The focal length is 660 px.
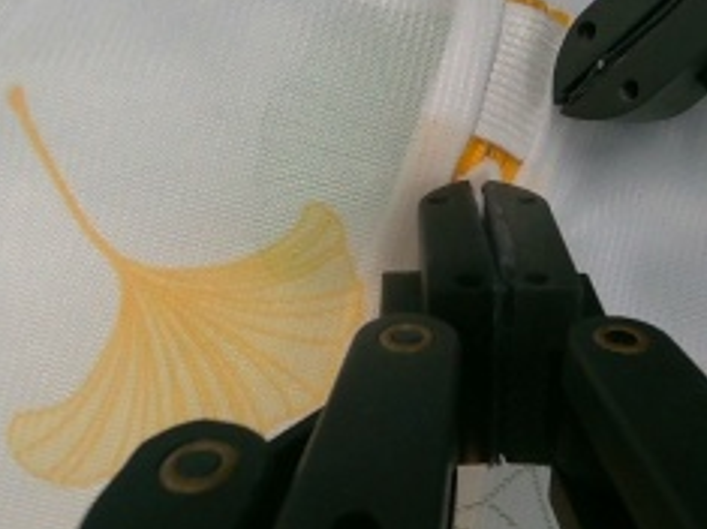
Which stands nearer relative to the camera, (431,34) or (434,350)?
(434,350)

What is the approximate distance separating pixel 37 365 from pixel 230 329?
0.028 metres

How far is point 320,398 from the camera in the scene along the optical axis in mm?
104

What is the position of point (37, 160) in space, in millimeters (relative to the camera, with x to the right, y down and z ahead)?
(-49, -16, 109)

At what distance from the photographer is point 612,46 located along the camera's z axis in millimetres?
92

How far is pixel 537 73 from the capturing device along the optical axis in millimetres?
109

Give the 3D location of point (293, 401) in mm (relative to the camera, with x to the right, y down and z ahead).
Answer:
(-9, 21, 104)

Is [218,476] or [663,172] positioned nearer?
[218,476]

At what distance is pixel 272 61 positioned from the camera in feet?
0.367

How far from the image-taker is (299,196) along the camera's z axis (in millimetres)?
108

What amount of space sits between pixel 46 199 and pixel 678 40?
0.320 ft

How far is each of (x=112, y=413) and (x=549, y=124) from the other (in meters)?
0.084

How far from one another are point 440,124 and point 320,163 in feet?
0.069

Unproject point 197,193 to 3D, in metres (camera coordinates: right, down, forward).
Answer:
(-0.025, -0.011, 0.108)

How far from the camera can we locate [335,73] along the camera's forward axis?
112 mm

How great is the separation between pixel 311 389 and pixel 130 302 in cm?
3.1

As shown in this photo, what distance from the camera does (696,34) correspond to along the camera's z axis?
0.276 ft

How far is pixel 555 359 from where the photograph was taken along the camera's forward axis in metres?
0.064

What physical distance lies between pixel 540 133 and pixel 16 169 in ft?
0.277

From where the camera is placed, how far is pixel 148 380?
0.340ft

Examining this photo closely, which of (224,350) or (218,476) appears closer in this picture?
(218,476)
